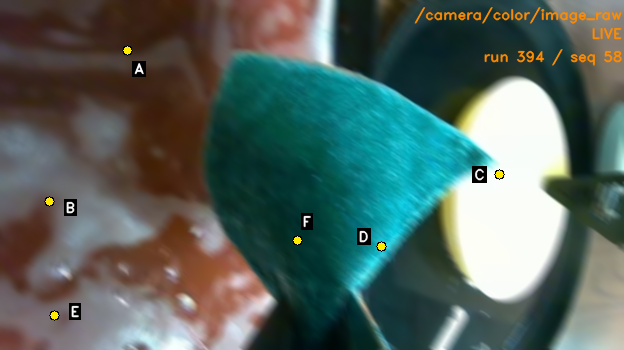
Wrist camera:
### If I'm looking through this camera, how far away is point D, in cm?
Roughly 8.3 centimeters.

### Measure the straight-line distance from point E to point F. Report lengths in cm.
Roughly 11.9 centimeters.

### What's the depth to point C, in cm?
Roughly 31.8 centimeters.

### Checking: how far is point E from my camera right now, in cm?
Roughly 14.2 centimeters.

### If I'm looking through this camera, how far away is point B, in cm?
Roughly 14.1 centimeters.

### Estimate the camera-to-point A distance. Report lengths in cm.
Roughly 15.5 centimeters.

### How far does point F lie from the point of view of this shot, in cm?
Roughly 8.3 centimeters.

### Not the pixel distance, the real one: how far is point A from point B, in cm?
Roughly 6.8 centimeters.

